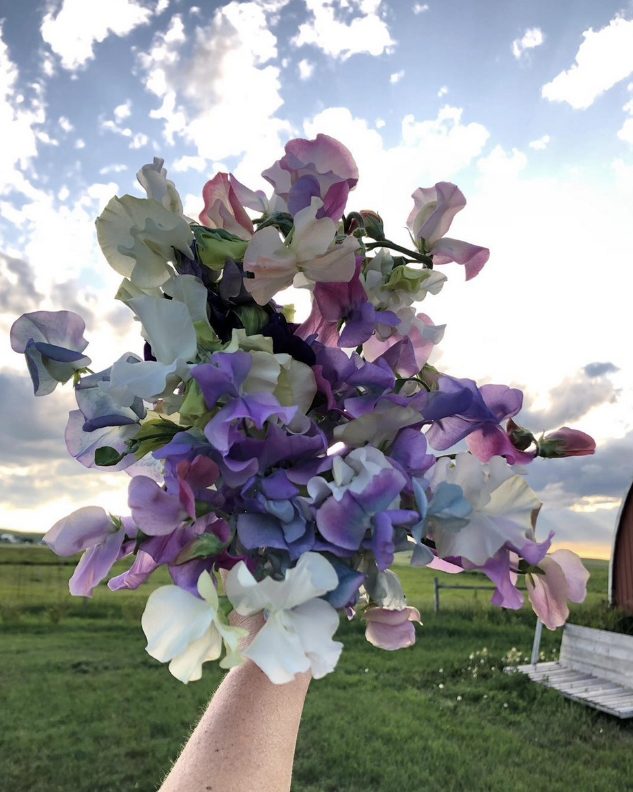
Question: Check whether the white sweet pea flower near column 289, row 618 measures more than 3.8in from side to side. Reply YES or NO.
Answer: NO.

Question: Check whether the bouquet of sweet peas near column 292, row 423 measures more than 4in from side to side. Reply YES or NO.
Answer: YES.

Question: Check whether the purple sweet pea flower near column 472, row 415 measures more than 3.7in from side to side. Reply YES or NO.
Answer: NO.

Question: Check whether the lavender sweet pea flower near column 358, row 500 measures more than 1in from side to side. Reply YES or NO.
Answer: YES.

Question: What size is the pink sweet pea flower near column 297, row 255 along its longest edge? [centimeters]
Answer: 5.0cm.

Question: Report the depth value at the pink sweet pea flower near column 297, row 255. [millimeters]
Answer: 445mm.

